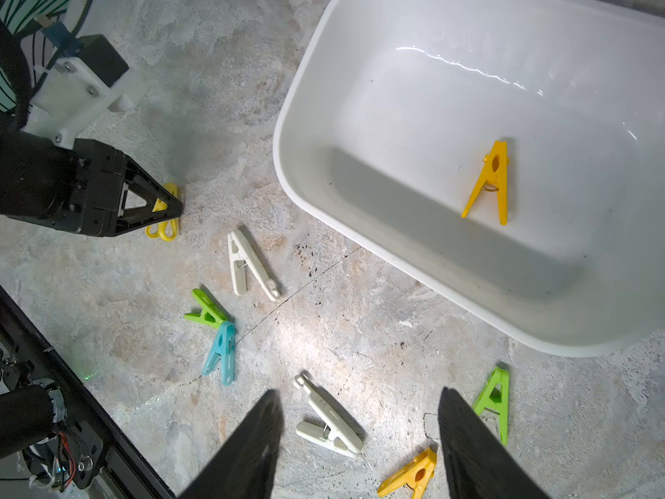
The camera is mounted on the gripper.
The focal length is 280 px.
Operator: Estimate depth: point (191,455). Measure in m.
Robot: approx. 0.305 metres
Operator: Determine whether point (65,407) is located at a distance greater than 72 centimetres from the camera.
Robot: no
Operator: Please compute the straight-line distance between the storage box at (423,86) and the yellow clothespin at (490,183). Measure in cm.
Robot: approx. 9.3 centimetres
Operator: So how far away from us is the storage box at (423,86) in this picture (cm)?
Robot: approx. 22.4 centimetres
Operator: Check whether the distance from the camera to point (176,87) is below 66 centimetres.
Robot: yes
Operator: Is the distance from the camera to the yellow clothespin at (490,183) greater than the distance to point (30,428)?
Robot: no
